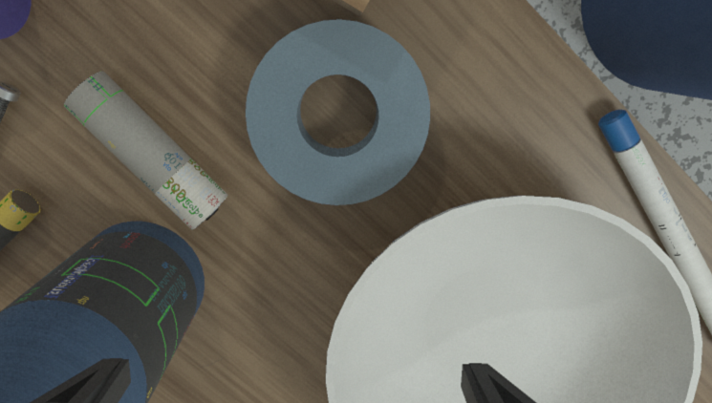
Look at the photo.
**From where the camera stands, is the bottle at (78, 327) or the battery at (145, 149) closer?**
bottle

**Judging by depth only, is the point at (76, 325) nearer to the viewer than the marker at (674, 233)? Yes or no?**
Yes.

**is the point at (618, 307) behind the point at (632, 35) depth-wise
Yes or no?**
Yes.

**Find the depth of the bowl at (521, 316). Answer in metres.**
0.268

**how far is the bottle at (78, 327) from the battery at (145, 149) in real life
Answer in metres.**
0.082

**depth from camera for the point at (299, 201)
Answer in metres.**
0.255

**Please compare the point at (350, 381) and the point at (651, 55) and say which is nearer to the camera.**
point at (651, 55)

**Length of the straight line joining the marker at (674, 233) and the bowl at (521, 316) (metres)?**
0.073

